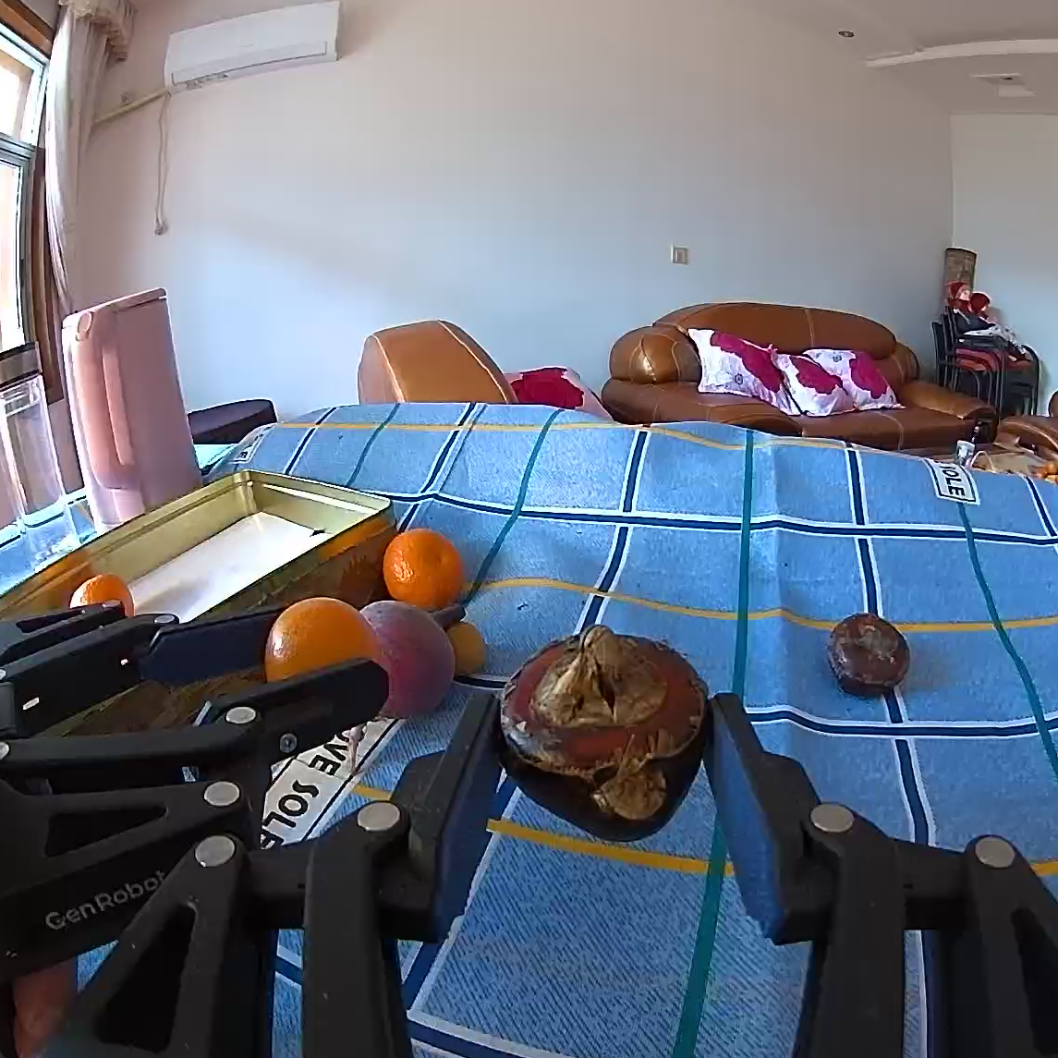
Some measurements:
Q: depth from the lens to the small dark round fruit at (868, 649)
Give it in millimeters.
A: The depth is 241 millimeters.
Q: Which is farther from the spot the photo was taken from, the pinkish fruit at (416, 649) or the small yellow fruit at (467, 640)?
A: the small yellow fruit
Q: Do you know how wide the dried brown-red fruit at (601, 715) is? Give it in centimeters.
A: About 4.1 centimeters, judging by the image.
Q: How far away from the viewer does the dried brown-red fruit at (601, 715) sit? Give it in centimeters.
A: Approximately 10.2 centimeters.
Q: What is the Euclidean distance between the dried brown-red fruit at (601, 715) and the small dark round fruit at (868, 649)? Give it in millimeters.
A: About 187 millimeters apart.
